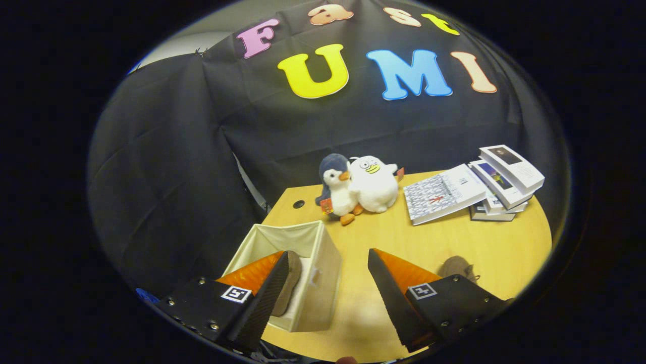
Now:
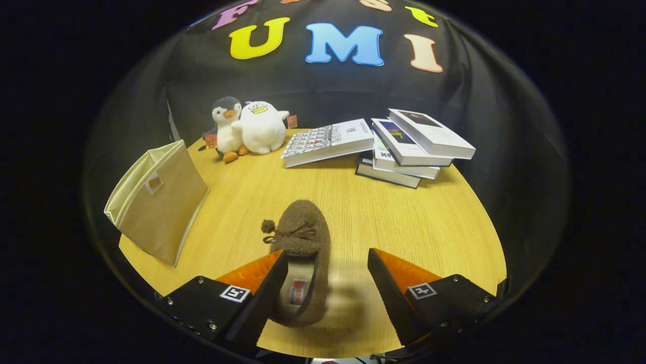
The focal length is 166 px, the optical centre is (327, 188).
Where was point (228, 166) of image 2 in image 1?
[348, 227]
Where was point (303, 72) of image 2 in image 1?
[384, 111]
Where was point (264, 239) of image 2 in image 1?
hidden
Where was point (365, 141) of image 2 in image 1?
[482, 194]
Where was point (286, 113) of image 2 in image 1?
[395, 167]
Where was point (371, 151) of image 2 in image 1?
[484, 200]
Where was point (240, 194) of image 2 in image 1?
hidden
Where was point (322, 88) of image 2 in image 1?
[407, 128]
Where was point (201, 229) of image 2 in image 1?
[351, 298]
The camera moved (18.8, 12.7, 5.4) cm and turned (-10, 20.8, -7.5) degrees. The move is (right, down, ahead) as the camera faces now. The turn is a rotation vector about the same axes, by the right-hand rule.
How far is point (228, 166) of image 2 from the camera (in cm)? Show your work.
Match in image 1: (348, 227)
Lens distortion: too large to triangulate
Depth ~ 46.5 cm
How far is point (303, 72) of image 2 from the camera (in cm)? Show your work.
Match in image 1: (384, 111)
Lens distortion: too large to triangulate
Depth ~ 55.8 cm
